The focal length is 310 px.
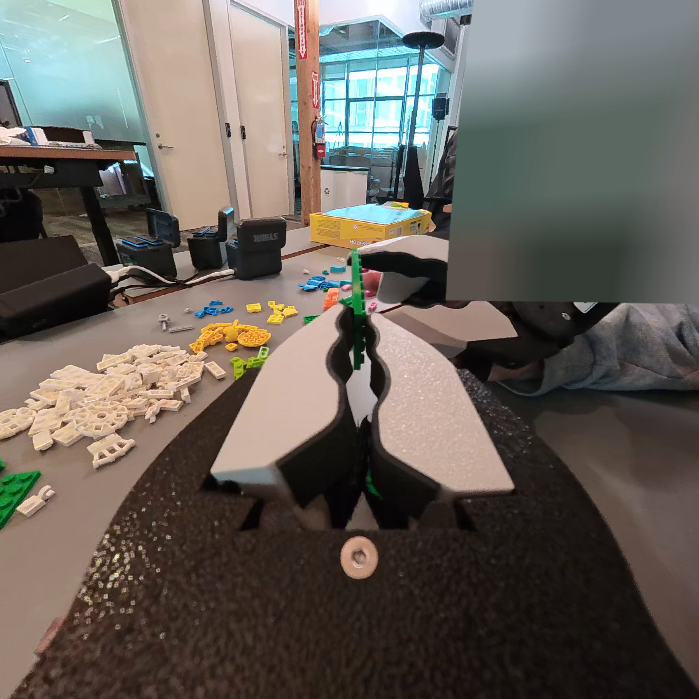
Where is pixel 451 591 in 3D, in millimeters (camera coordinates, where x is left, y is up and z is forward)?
(-15, -35, 47)

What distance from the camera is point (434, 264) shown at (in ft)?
0.62

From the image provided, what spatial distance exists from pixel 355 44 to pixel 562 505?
633.7 centimetres

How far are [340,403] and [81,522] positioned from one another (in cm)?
17.4

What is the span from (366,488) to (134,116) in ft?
14.53

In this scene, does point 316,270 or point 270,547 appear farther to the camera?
point 316,270

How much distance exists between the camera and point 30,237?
1261 millimetres

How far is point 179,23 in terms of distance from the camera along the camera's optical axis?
3.17 metres

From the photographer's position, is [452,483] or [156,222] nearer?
[452,483]

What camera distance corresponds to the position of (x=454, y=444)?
72 millimetres

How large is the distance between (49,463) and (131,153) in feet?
5.43

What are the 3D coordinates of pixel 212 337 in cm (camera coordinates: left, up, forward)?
(13.6, 1.3, 31.7)

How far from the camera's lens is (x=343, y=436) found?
7.8cm

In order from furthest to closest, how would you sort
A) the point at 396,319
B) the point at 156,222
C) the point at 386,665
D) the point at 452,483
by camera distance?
the point at 156,222, the point at 396,319, the point at 452,483, the point at 386,665

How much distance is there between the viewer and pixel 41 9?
246.4cm

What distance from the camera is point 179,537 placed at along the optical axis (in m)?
0.06

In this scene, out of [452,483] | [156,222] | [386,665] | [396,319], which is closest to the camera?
[386,665]

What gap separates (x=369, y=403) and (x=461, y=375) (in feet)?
0.54

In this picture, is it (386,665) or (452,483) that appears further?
(452,483)

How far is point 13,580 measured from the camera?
14.4 cm

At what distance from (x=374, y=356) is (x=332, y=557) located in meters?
0.06

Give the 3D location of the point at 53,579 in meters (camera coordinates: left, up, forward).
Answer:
(0.130, -0.101, 0.145)

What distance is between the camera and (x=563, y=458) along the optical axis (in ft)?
0.69
